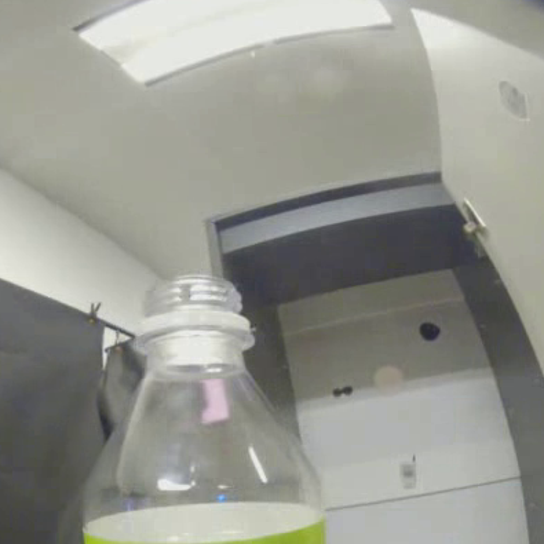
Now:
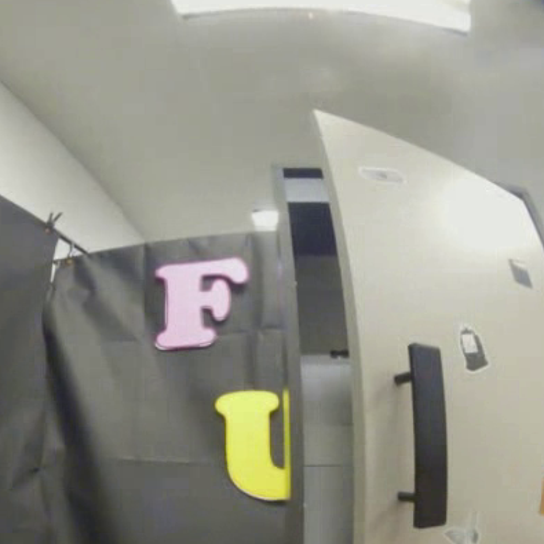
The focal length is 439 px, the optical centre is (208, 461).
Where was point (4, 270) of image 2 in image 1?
[55, 364]
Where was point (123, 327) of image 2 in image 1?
hidden
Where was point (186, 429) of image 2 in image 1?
hidden
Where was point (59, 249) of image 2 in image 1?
[107, 337]
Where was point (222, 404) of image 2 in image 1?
hidden
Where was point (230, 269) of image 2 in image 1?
hidden
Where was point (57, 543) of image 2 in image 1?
out of view
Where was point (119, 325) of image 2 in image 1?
hidden
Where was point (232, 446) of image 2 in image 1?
hidden
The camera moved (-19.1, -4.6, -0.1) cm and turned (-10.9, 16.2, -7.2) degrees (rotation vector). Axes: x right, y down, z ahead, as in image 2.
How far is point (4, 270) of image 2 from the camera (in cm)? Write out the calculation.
In image 1: (55, 364)
Lens distortion: too large to triangulate
Depth ≈ 105.2 cm
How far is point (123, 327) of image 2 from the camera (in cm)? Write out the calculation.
In image 1: hidden, so can't triangulate
Depth ≈ 121.8 cm
